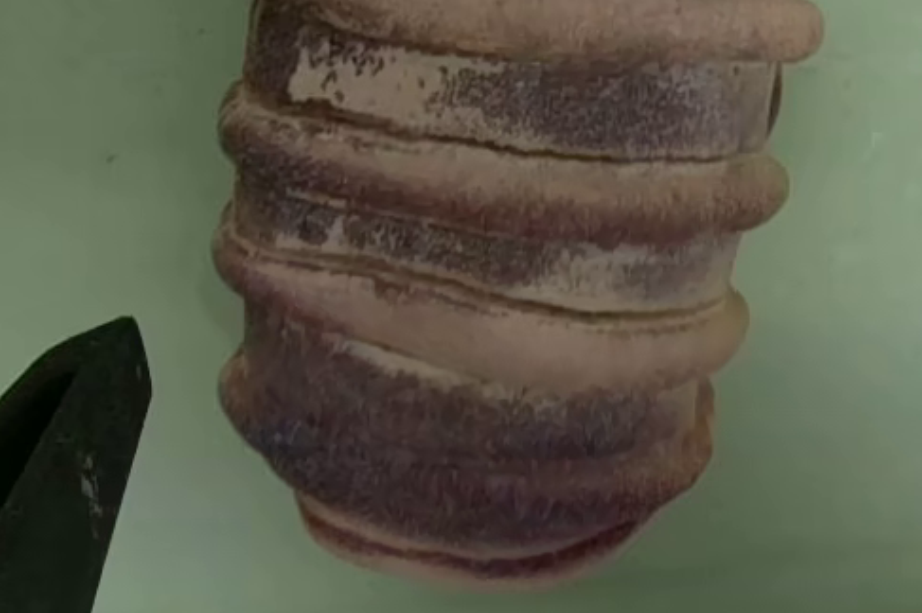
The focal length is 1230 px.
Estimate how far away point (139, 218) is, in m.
0.18
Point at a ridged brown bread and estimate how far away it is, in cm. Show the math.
Location: (504, 186)
Opposite edges: (218, 119), (780, 165)
Apparent size = √((780 - 218)² + (165 - 119)²) = 564 px
Actual size ≈ 6.6 cm
Distance = focal length · actual size / apparent size = 1230 · 6.6 / 564 = 14.4 cm
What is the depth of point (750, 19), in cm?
12.7
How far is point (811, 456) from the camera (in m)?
0.19
